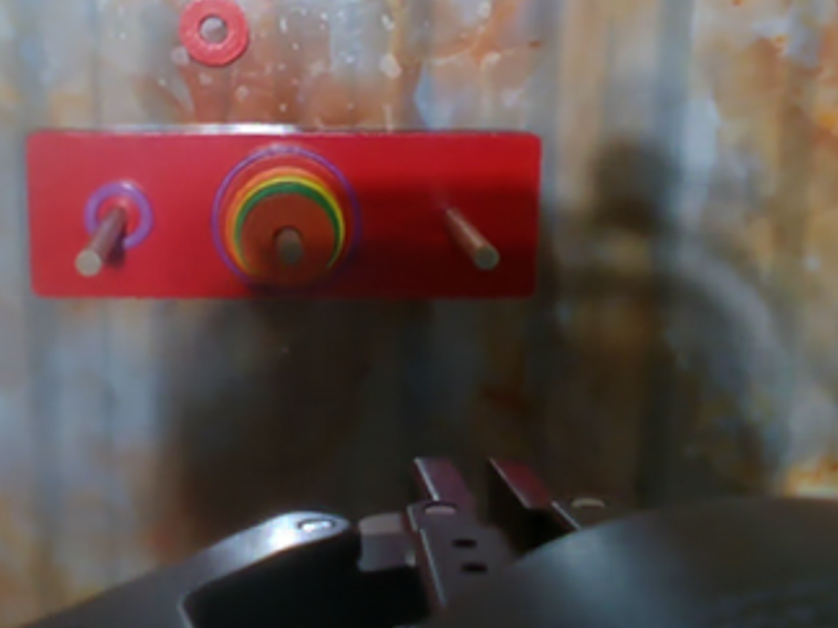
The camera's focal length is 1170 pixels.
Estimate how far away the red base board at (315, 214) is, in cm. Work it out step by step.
Physical span ~ 17.9 cm
Endpoints: (29, 214), (538, 214)
Span in the image = 538 - 29 = 509 px
Distance = focal length * physical span / span in the image = 1170 * 17.9 / 509 = 41.1 cm
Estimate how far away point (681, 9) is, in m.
0.409
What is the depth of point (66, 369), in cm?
43.1
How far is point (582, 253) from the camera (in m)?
0.426
